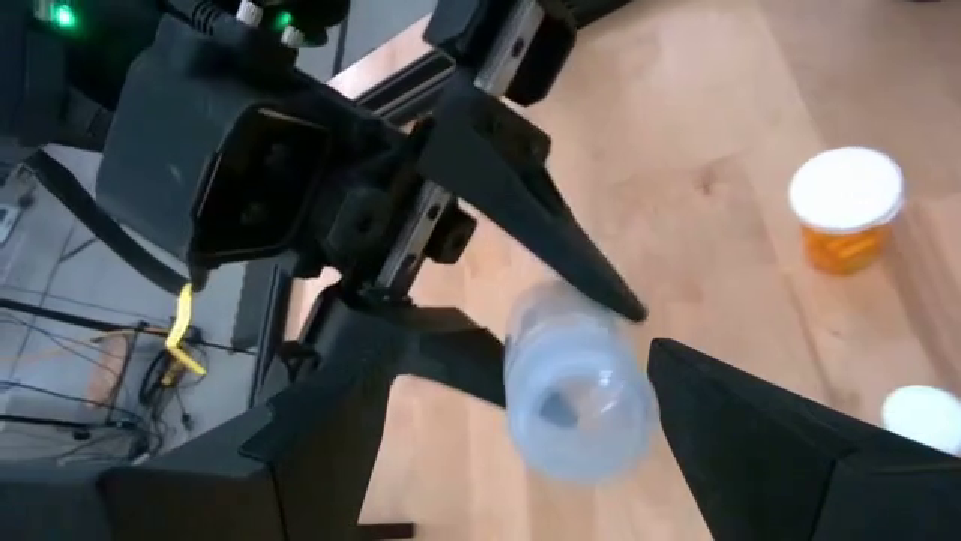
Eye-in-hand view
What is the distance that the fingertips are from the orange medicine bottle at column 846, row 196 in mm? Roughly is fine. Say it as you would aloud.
Two hundred nine millimetres.
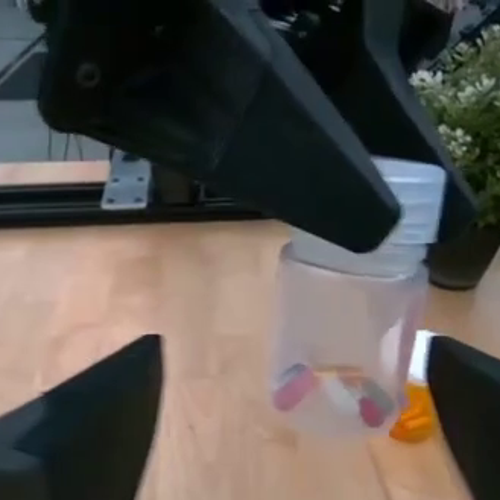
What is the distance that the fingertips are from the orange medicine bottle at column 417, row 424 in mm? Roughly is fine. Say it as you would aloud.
Two hundred fifty-seven millimetres.
